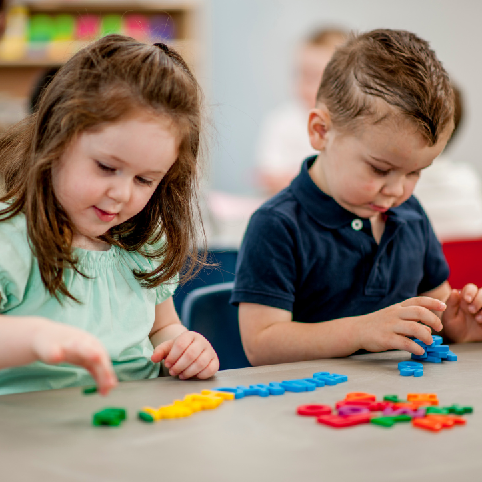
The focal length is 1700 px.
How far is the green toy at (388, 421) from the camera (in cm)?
119.3
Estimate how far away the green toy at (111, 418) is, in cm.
117.7
